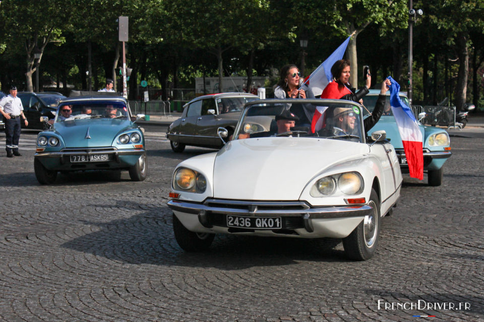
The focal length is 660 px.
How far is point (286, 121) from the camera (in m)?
6.668
